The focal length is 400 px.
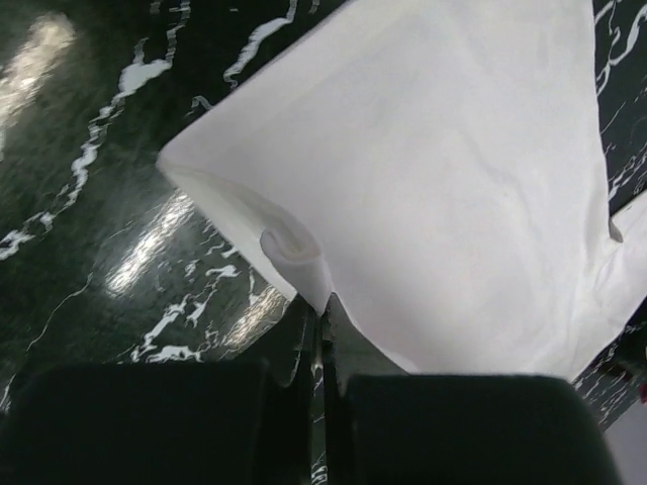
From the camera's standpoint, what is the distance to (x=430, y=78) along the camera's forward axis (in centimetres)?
27.6

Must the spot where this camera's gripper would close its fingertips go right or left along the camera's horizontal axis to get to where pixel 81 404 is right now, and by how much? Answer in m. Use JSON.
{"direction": "left", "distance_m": 0.018}

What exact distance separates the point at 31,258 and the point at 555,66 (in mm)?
399

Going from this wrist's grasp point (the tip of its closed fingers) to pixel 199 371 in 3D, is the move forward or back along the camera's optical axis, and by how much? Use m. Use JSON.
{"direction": "back", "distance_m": 0.115}

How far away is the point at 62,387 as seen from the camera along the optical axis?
3.3 centimetres

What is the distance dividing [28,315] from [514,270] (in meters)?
0.42

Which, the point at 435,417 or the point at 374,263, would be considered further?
the point at 374,263

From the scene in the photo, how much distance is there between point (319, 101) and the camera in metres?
0.25

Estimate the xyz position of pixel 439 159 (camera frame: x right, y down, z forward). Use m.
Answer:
(0.089, -0.068, 0.308)

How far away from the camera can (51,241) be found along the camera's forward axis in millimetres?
230

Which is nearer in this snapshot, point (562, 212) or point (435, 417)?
point (435, 417)

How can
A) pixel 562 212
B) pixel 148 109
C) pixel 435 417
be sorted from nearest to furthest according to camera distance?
pixel 435 417
pixel 148 109
pixel 562 212

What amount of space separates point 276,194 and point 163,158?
75 millimetres

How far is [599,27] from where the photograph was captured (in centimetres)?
31.9

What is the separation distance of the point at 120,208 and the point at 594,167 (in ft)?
1.40

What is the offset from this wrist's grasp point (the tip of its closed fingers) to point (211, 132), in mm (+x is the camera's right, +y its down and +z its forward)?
(-67, -88, 89)

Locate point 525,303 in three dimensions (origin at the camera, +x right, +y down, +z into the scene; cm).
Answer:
(22.6, 6.5, 44.3)

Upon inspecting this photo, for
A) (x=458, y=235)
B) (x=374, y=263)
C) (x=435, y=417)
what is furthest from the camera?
(x=458, y=235)

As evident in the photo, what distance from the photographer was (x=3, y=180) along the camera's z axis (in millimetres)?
208

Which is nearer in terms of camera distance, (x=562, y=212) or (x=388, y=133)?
(x=388, y=133)

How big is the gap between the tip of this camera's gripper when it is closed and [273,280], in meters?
0.16

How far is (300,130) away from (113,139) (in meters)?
0.11

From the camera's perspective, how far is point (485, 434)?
0.111 ft

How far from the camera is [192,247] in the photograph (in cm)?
26.6

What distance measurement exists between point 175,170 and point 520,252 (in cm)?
33.6

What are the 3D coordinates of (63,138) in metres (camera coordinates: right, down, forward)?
(-0.141, -0.058, 0.210)

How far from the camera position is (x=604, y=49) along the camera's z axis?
0.33 meters
